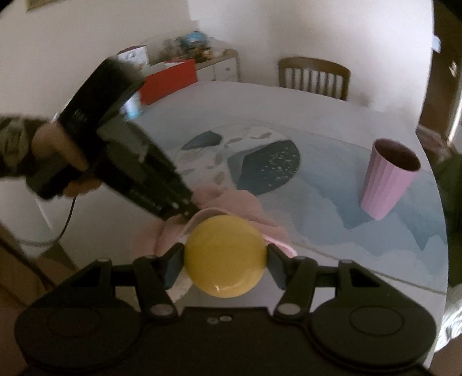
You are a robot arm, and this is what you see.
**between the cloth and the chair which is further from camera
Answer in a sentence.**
The more distant is the chair.

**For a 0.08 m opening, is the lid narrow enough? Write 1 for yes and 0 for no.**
1

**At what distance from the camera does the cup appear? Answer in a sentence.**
It's about 0.216 m away.

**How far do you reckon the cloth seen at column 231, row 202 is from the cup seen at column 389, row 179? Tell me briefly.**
About 0.206 m apart.

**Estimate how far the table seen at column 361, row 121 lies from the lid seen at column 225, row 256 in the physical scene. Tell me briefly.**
About 0.588 m, straight-line.

